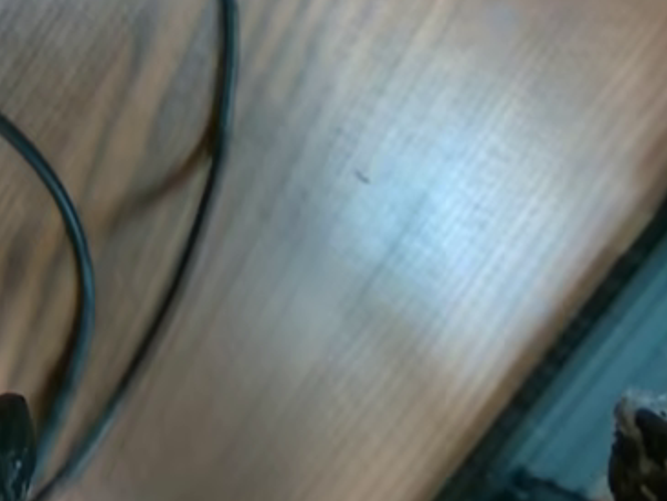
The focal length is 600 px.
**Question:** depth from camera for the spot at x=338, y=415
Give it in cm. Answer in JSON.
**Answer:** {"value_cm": 24.0}

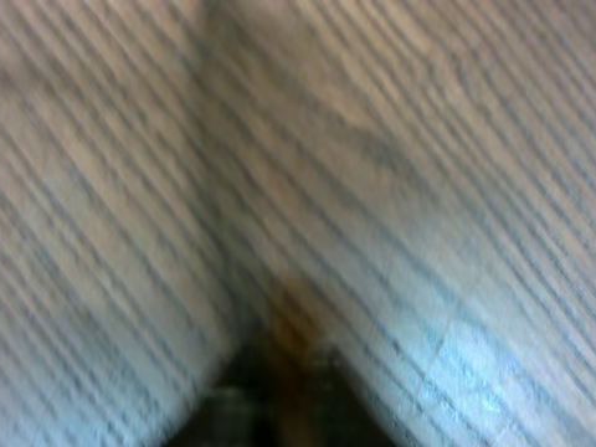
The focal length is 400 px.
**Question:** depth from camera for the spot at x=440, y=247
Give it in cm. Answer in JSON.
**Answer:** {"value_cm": 10.4}

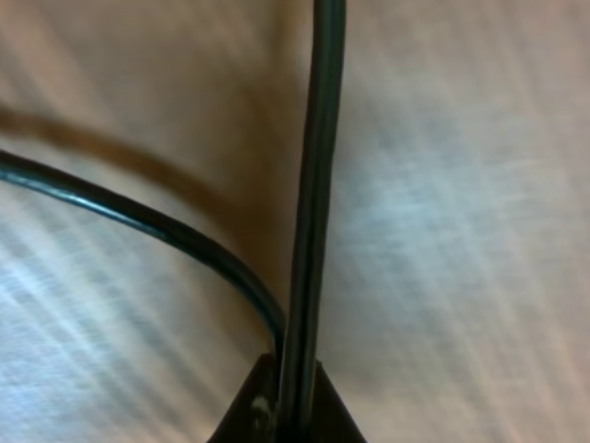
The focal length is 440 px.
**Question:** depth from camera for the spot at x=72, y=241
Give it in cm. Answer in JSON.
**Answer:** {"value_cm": 8.5}

